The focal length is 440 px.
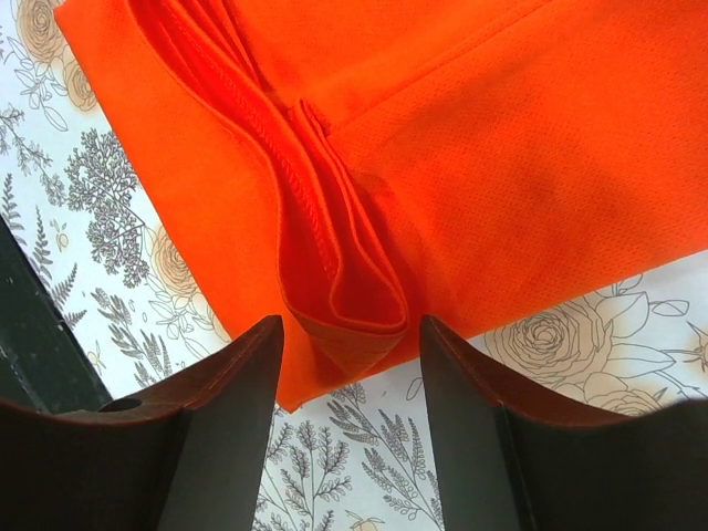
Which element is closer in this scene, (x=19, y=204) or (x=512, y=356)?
(x=512, y=356)

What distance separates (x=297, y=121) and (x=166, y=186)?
0.224 feet

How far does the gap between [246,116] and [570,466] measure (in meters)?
0.148

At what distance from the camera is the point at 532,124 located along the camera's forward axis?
0.138 meters

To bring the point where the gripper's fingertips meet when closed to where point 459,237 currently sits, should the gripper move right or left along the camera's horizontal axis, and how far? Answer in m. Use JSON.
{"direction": "right", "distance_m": 0.038}

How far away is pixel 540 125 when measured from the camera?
0.137 meters

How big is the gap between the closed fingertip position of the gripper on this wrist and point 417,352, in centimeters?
3.1

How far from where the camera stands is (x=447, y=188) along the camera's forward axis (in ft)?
0.494

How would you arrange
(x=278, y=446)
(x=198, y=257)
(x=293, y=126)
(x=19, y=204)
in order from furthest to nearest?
1. (x=19, y=204)
2. (x=278, y=446)
3. (x=198, y=257)
4. (x=293, y=126)

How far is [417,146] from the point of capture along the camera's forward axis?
0.151m

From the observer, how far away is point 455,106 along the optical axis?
14.3cm

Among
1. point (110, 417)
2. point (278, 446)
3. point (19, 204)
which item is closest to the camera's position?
point (110, 417)

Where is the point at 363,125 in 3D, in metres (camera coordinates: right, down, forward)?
(0.003, -0.051, 0.153)

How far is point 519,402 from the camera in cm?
7.9

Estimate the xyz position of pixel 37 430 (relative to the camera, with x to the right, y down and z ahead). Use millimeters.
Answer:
(-30, 15, 41)

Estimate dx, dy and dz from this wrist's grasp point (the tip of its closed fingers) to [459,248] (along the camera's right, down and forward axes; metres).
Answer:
(0.038, -0.027, 0.003)

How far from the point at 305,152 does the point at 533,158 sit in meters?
0.076

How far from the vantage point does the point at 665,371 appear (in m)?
0.146

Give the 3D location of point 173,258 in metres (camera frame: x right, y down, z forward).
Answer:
(-0.093, -0.006, 0.223)

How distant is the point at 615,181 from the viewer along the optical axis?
0.133 m

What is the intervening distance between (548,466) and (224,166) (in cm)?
15.5

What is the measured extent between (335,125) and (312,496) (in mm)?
177

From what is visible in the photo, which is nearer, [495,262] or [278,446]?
[495,262]

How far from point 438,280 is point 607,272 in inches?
2.13

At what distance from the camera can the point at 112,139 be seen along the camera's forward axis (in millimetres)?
224

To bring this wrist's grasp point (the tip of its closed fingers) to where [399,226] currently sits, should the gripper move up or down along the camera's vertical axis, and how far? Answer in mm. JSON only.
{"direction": "up", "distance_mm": 35}

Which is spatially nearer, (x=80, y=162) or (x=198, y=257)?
(x=198, y=257)
